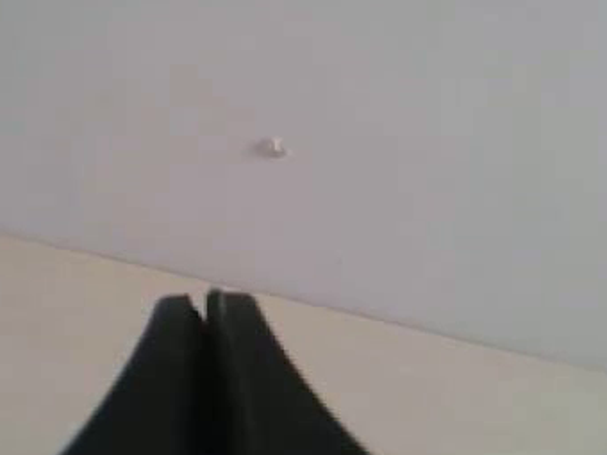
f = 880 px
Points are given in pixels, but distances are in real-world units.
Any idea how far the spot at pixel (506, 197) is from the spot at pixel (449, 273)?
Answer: 0.077 m
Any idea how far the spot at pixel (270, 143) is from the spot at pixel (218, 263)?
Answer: 0.109 m
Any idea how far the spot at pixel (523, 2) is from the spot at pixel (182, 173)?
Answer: 0.279 m
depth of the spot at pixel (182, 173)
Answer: 0.668 m
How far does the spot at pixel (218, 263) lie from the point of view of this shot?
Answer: 0.707 m
